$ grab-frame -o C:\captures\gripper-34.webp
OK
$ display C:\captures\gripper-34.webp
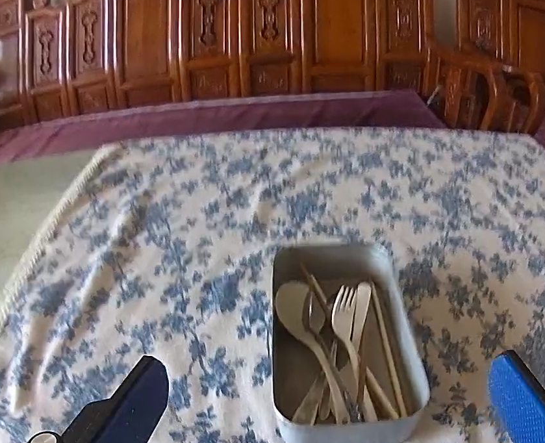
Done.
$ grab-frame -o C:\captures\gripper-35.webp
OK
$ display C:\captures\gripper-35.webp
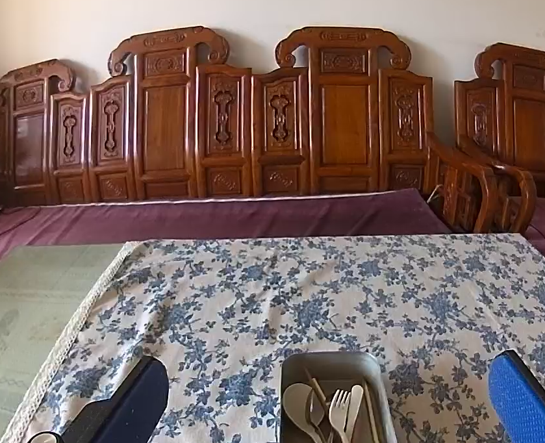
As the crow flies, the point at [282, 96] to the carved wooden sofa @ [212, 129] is 11.7 inches.
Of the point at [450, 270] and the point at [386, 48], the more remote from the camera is the point at [386, 48].
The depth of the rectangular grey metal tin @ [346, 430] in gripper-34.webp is 10.4 inches.
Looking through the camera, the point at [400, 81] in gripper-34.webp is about 53.9 inches away.
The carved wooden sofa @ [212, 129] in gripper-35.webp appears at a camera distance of 60.4 inches.
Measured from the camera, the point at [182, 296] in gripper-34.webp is 17.9 inches away.
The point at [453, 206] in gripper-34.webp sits 22.5 inches from the camera.
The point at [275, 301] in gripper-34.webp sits 14.9 inches from the camera.
